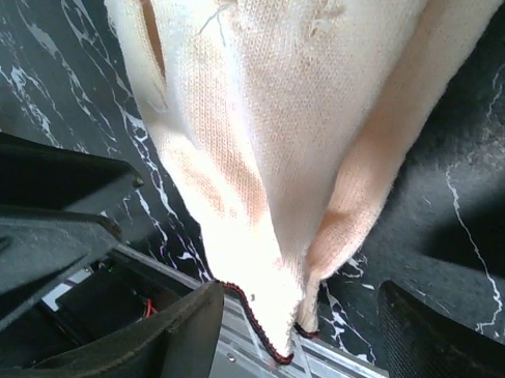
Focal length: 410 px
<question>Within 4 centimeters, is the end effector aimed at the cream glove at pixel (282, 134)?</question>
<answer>No</answer>
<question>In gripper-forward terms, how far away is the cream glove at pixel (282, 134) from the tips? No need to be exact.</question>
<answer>2 centimeters more.</answer>
